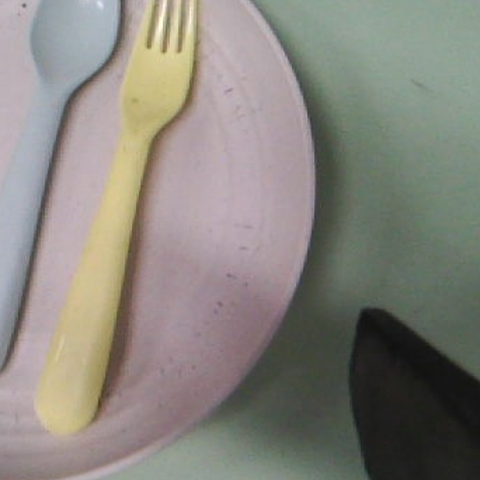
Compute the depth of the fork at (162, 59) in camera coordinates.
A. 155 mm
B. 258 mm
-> B
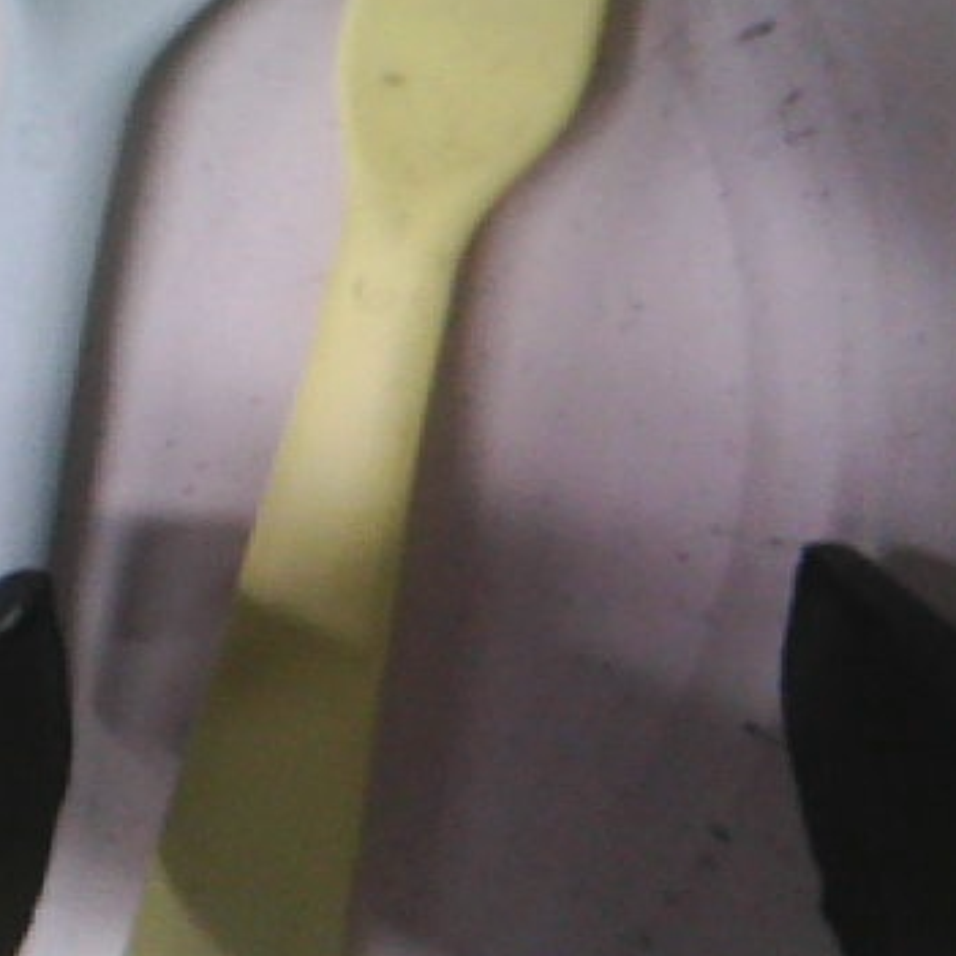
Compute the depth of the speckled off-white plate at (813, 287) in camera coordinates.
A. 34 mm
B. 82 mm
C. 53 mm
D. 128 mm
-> D
